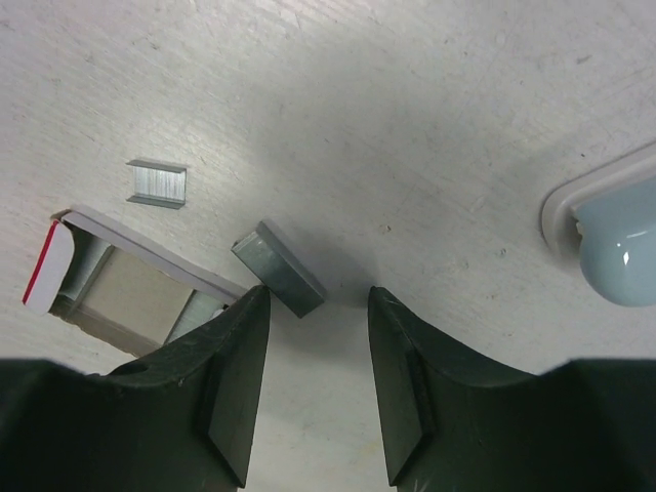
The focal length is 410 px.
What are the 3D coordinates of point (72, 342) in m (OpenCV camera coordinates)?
(-0.102, 0.039, 0.160)

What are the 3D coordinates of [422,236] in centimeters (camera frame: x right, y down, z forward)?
(3.4, -0.3, 14.1)

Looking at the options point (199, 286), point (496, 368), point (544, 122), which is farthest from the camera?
point (199, 286)

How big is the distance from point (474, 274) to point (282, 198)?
0.243 feet

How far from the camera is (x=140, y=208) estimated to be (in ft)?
0.451

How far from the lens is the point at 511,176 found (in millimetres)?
132

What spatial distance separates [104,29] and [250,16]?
0.043 meters

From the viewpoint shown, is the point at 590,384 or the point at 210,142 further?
the point at 210,142

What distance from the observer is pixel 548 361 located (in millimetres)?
162

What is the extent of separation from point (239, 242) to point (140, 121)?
49mm

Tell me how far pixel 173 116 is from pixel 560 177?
0.415ft

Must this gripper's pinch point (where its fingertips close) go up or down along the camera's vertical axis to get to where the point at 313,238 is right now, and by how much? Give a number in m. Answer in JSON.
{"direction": "up", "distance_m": 0.021}

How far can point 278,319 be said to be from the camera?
0.508 feet

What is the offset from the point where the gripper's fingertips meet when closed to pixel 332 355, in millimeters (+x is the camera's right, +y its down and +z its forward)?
(6, 25, 12)

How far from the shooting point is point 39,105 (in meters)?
0.124

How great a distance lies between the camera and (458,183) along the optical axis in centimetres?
13.3

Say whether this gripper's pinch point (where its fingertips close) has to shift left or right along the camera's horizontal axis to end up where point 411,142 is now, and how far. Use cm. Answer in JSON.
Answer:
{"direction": "right", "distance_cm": 3.0}

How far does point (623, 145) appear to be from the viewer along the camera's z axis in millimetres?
128

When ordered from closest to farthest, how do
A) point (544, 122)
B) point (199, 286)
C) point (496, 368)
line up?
point (496, 368) → point (544, 122) → point (199, 286)

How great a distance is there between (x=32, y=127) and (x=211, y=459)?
0.387ft

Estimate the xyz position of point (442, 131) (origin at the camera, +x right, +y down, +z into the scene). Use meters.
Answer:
(0.037, -0.036, 0.127)

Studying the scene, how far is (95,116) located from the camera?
125mm

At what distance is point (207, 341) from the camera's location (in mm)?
90

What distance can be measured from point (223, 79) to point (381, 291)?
0.273 ft

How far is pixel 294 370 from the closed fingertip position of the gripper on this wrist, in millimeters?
38

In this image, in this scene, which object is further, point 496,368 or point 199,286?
point 199,286

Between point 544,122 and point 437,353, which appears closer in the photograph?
point 437,353
